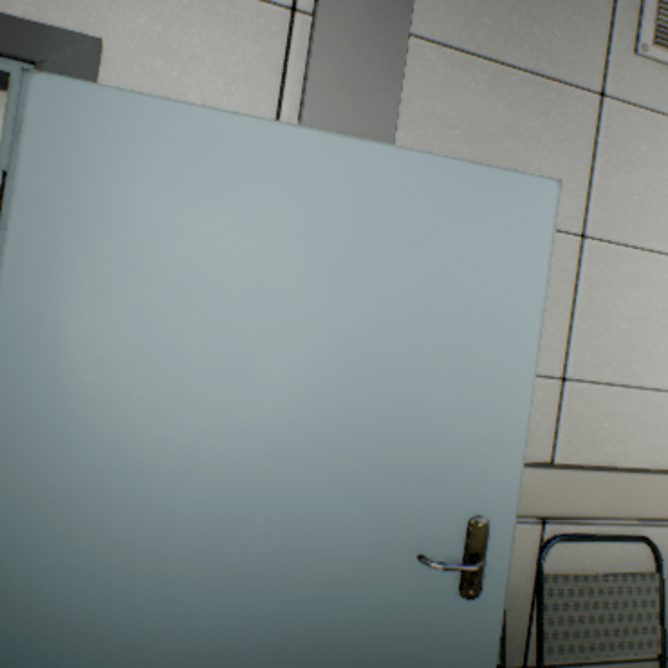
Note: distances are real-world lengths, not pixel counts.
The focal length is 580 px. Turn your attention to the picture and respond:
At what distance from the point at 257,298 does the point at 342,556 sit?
2.36ft

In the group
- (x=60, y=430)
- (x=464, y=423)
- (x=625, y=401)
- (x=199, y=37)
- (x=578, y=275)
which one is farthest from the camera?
(x=625, y=401)

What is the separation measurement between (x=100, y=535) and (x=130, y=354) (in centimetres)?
44

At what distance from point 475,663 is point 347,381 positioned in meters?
0.89

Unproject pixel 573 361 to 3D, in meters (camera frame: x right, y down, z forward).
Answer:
(0.80, 0.08, 2.08)

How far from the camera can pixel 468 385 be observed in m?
1.67

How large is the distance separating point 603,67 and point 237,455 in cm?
176

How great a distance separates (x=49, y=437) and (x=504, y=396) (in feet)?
3.96

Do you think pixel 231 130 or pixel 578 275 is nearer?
pixel 231 130

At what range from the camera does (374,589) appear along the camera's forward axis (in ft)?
5.37

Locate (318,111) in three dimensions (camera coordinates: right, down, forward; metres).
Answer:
(-0.05, -0.63, 1.58)

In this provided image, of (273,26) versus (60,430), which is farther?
(273,26)

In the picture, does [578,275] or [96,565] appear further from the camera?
[578,275]

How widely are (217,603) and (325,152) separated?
1178 mm

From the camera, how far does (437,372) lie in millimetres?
1633

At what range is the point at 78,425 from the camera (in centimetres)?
134

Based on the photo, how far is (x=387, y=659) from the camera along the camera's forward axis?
5.48 feet

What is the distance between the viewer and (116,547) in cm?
140

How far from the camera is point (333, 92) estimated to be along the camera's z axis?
1.59 meters

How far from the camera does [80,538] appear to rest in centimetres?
137

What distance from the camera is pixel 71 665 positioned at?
139 cm

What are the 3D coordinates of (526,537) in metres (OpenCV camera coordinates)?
(0.62, 0.66, 2.08)

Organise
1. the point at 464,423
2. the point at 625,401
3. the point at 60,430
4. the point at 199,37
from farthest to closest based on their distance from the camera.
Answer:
the point at 625,401 > the point at 464,423 > the point at 199,37 > the point at 60,430
